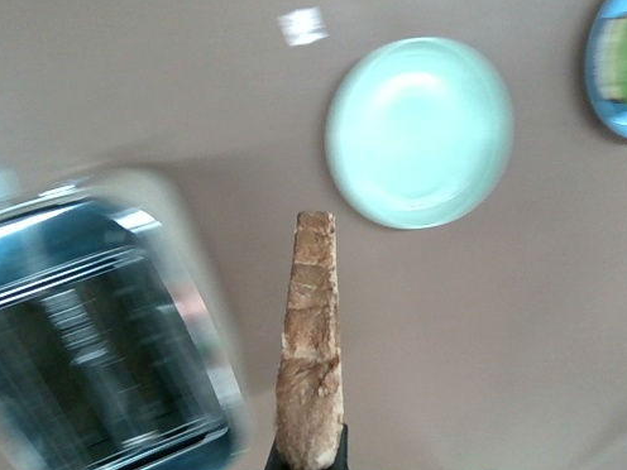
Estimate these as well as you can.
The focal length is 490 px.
Estimate the distance from the camera to the spot at (565, 62).
Answer:
0.57m
Which lies at a shorter distance from the camera: the spot at (288, 120) or the spot at (393, 392)?
Answer:
the spot at (288, 120)
Which is farther away in this picture, the spot at (143, 29) or the spot at (27, 308)?
Answer:
the spot at (143, 29)
Taking depth into account, what's the distance between the spot at (27, 308) and the spot at (143, 29)?
Answer:
0.28m
The spot at (33, 161) is how far from the camera?
Answer:
0.48m
